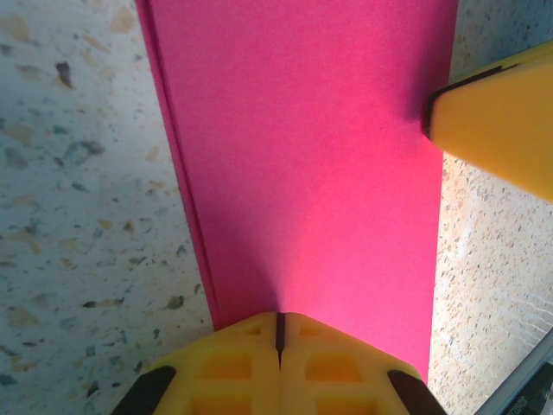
Depth reading at the point at 549,287? A rough figure will do. Answer in a sentence.
I'd say 11 inches.
The point at 482,124 from the point at 231,373, distance? A rough figure will do. Tell me briefly.
About 3 inches, straight-line.
Is the point at 231,373 in excess of 3.7 inches from the lens? (yes/no)
no
Estimate the camera's range to the point at 219,356. A rough figure will do. Tell me briefly.
Looks like 3 inches.
Estimate how far from the lens the point at 198,237 is. A rough figure will do. Answer in a sentence.
It's about 3 inches away.
